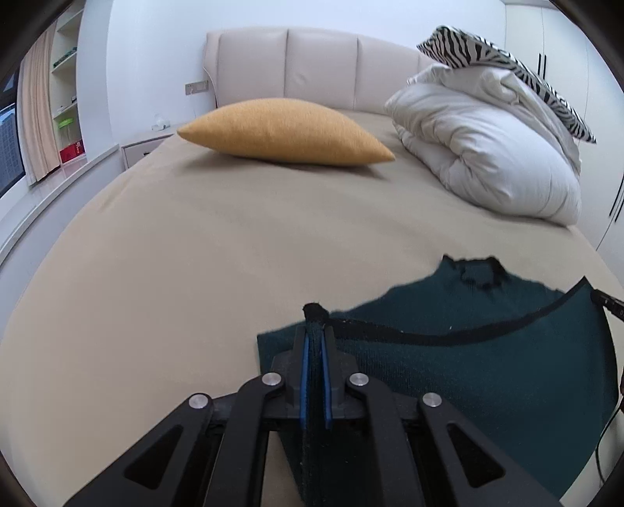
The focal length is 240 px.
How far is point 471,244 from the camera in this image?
292 mm

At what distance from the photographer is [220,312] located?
182 mm

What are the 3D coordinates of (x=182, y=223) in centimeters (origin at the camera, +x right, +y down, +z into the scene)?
(-16.4, -5.9, 26.7)

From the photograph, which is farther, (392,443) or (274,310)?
(274,310)

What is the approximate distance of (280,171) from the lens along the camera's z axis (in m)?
0.402

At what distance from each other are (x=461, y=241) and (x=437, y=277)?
12.0 centimetres

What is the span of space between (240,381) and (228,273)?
10.5 centimetres

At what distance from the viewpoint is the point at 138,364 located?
0.448 ft

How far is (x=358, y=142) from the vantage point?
1.270 feet

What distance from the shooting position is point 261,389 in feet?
0.238

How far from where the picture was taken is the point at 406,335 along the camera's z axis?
172 millimetres

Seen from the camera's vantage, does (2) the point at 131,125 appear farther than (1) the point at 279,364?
Yes

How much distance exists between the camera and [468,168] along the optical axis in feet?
1.258

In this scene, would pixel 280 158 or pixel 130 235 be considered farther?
pixel 280 158

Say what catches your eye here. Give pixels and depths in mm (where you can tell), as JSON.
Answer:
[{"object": "padded headboard", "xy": [320, 66], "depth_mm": 1003}, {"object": "bed", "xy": [194, 242], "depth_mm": 242}, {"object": "sweater", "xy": [468, 370]}]

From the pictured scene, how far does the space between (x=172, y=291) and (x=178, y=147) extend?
57.6 centimetres

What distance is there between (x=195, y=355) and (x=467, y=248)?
0.340 m

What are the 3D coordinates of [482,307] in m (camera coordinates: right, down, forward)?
(0.178, 0.038, 0.204)
